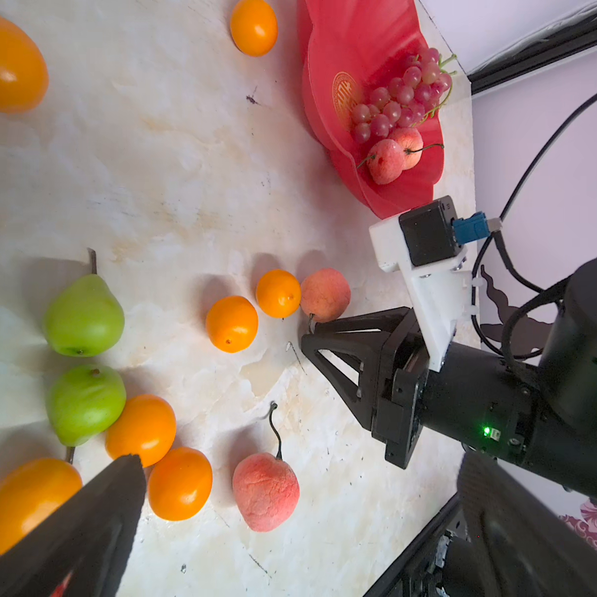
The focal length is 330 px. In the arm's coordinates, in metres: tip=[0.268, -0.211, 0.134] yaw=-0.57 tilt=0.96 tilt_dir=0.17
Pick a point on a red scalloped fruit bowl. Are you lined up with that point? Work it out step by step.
Red scalloped fruit bowl: pixel (358, 36)
Spot straight below the gripper: (147, 416)
Offset right in the image ≈ 0.208 m
Offset up in the image ≈ 0.327 m
Image right, in the arm's axes = (cos(yaw), sin(yaw)) = (cos(-0.57), sin(-0.57)) = (0.842, -0.540)
Image up, in the arm's axes = (-sin(yaw), cos(yaw)) = (0.540, 0.842)
Move = offset right × image right + offset up × image up = 0.208 × (0.842, -0.540) + 0.327 × (0.540, 0.842) = (0.352, 0.163) m
Target = tip + move = (0.268, -0.211) + (0.352, 0.163) = (0.620, -0.048) m
Distance to move = √(0.352² + 0.163²) = 0.388 m
Lined up (within 0.02 m)? 0.388 ≥ 0.02, so no
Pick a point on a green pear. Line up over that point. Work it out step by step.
Green pear: pixel (86, 396)
Spot straight below the gripper: (147, 416)
Offset right in the image ≈ -0.026 m
Offset up in the image ≈ 0.013 m
Image right, in the arm's axes = (cos(yaw), sin(yaw)) = (cos(-0.57), sin(-0.57)) = (0.842, -0.540)
Image up, in the arm's axes = (-sin(yaw), cos(yaw)) = (0.540, 0.842)
Move = offset right × image right + offset up × image up = -0.026 × (0.842, -0.540) + 0.013 × (0.540, 0.842) = (-0.015, 0.025) m
Target = tip + move = (0.268, -0.211) + (-0.015, 0.025) = (0.253, -0.186) m
Distance to move = √((-0.015)² + 0.025²) = 0.029 m
Already lined up (within 0.02 m)? 0.029 ≥ 0.02, so no
